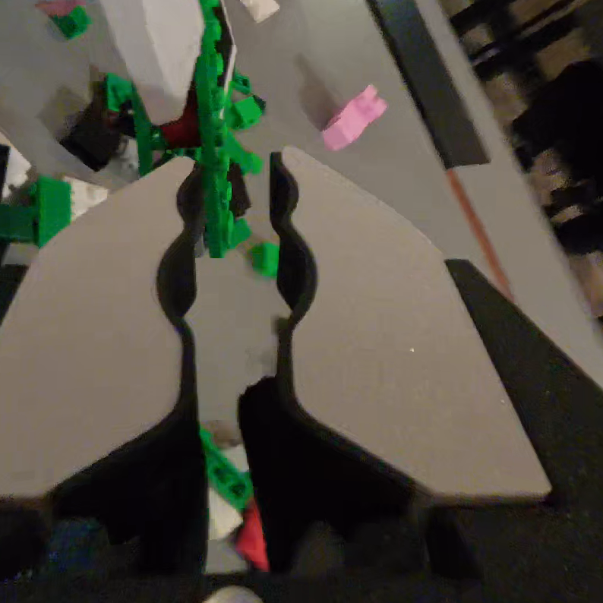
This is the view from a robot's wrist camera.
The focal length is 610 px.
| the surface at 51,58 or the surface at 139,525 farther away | The surface at 51,58. |
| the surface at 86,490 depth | 0.067 m. |
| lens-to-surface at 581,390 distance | 0.081 m. |
